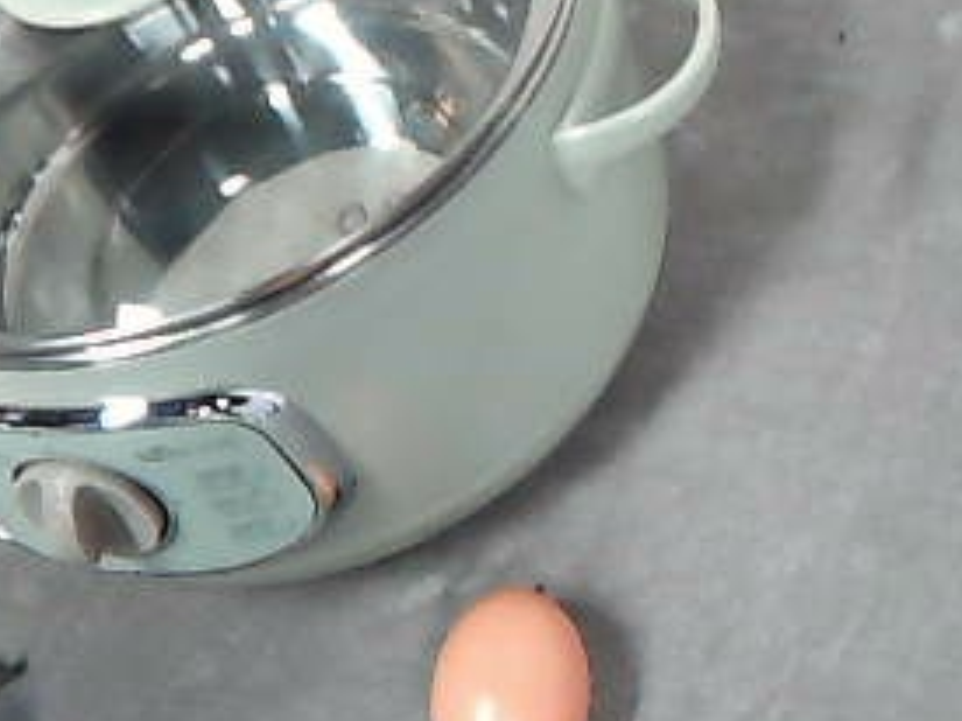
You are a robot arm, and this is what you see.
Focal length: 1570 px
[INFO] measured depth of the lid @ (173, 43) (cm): 50.8
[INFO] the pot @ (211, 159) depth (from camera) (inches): 21.1
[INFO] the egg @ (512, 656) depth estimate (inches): 16.3
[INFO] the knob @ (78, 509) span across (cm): 3.8
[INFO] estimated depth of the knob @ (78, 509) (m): 0.397
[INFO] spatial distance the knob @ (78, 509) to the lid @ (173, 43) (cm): 18.0
